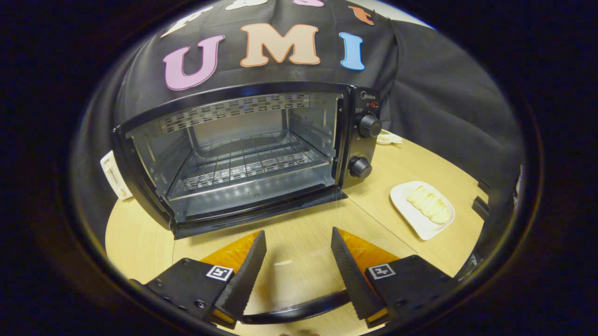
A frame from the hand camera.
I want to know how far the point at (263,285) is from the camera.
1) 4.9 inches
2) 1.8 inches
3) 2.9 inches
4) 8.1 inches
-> 1
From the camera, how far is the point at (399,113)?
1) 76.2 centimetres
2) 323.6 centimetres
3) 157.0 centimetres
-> 1
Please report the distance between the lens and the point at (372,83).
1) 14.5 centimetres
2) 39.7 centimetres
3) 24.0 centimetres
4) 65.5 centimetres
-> 4
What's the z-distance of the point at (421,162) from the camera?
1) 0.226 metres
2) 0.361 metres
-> 2
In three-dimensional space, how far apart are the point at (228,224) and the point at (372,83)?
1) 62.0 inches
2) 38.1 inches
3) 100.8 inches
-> 2
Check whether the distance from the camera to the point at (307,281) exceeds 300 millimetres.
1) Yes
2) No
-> 2
